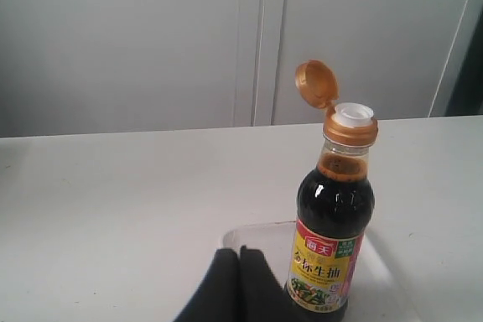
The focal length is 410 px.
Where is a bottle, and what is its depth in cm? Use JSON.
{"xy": [334, 199], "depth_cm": 33.8}
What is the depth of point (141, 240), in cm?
53.4
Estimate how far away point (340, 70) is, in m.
1.186
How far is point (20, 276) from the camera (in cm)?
47.5
